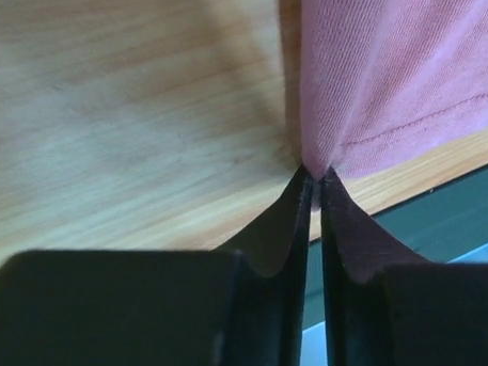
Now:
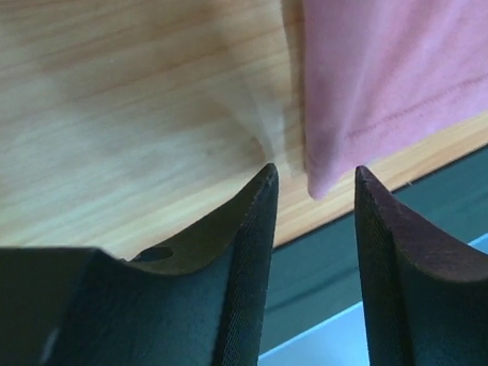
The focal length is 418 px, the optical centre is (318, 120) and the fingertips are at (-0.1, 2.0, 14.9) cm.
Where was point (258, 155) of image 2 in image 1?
[286, 162]
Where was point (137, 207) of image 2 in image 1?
[159, 212]
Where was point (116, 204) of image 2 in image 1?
[138, 209]
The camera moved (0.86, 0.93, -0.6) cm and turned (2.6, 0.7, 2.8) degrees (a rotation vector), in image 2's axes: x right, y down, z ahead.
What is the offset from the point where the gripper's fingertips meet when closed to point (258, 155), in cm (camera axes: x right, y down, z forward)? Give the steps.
Match in image 1: (286, 162)
Lens distortion: small
Without the rotation = (286, 162) rotated by (-2.6, -0.7, -2.8) degrees = (283, 183)
Shift in y = 183 - 155 = 28 px
Pixels from centre = 183 - 120 = 63 px
Depth = (focal length · move down - pixels from centre · move ahead) / shift = (418 · 0.93 - 63 · (-0.6)) / 28 = (388.74 - (-37.8)) / 28 = 426.54 / 28 = 15.2 cm
Right of the camera = (x - centre x) · depth / focal length = (258 - 318) · 15.2 / 418 = -2.2 cm
Down from the camera = (y - centre y) · depth / focal length = (155 - 120) · 15.2 / 418 = 1.3 cm
Offset = (right, down, depth) - fingertips = (-2.2, 1.3, 15.2) - (-0.1, 2.0, 14.9) = (-2.1, -0.7, 0.3) cm
Between the fingers? maybe
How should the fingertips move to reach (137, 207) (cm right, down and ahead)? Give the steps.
Match in image 1: (159, 212)
Lens distortion: small
Without the rotation = (159, 212) rotated by (-2.6, -0.7, -2.8) degrees = (156, 241)
Shift in y = 241 - 207 = 34 px
Pixels from centre = 241 - 120 = 121 px
Depth = (focal length · move down - pixels from centre · move ahead) / shift = (418 · 0.93 - 121 · (-0.6)) / 34 = (388.74 - (-72.6)) / 34 = 461.34 / 34 = 13.6 cm
Right of the camera = (x - centre x) · depth / focal length = (137 - 318) · 13.6 / 418 = -5.9 cm
Down from the camera = (y - centre y) · depth / focal length = (207 - 120) · 13.6 / 418 = 2.8 cm
Offset = (right, down, depth) - fingertips = (-5.9, 2.8, 13.6) - (-0.1, 2.0, 14.9) = (-5.8, 0.8, -1.3) cm
Between the fingers? no
